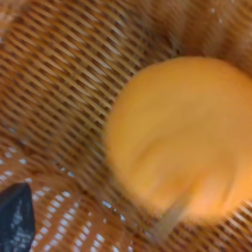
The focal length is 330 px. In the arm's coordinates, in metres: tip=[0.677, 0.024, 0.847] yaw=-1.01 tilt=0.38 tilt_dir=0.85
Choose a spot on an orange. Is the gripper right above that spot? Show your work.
Orange: pixel (193, 133)
Spot straight below the gripper: (164, 158)
Offset right in the picture ≈ 0.016 m
Offset up in the picture ≈ 0.023 m
Picture right, in the arm's axes = (cos(yaw), sin(yaw)) = (cos(-1.01), sin(-1.01)) = (0.532, -0.847)
Picture up, in the arm's axes = (-sin(yaw), cos(yaw)) = (0.847, 0.532)
Move = offset right × picture right + offset up × picture up = 0.016 × (0.532, -0.847) + 0.023 × (0.847, 0.532) = (0.028, -0.001) m
Goal = tip + move = (0.677, 0.024) + (0.028, -0.001) = (0.705, 0.023) m
Length of the move = √(0.028² + (-0.001)²) = 0.028 m
Lined up (within 0.02 m)? 0.028 ≥ 0.02, so no
